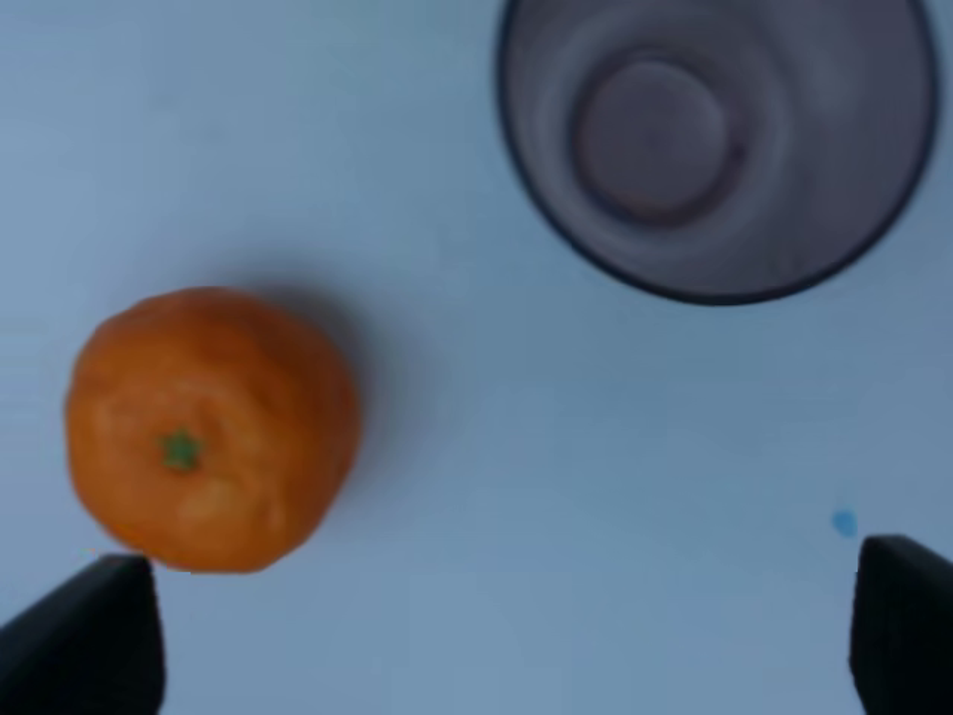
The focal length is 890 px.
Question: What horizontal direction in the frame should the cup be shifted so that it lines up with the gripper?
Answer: Left

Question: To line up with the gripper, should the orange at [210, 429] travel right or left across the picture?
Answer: Right

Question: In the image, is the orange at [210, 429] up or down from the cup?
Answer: Down

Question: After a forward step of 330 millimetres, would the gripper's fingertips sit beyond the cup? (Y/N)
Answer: Y

